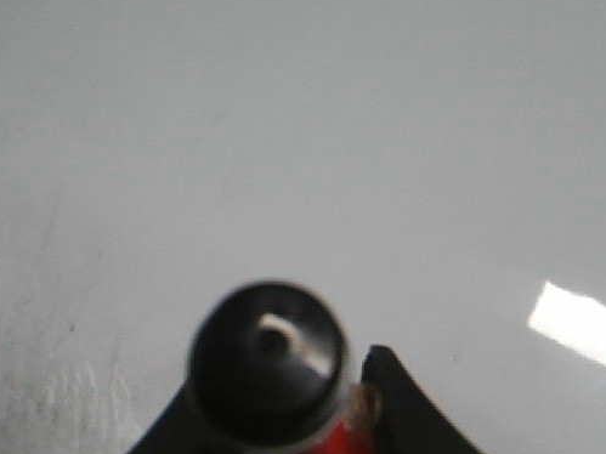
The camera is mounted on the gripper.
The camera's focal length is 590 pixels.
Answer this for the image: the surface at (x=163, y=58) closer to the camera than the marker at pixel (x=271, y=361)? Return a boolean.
false
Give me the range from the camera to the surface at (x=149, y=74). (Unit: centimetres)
33.4 centimetres
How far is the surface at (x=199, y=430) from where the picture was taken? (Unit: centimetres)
8.4 centimetres
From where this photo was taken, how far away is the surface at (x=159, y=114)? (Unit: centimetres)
31.5 centimetres
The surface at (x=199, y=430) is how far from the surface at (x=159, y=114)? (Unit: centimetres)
25.5 centimetres
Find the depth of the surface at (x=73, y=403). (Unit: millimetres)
239 millimetres
